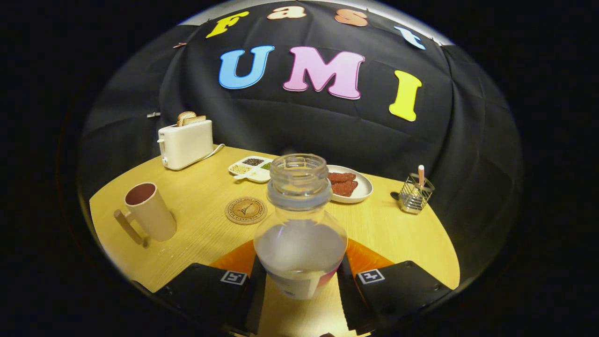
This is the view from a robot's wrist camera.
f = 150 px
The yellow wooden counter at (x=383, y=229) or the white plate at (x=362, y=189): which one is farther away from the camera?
The white plate
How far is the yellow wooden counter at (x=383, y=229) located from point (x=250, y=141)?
69.7 centimetres
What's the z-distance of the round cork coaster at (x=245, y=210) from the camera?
28.1 centimetres
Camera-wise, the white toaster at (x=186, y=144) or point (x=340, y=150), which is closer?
The white toaster at (x=186, y=144)
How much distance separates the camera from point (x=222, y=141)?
73.4 centimetres
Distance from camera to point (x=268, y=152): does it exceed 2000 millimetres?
No
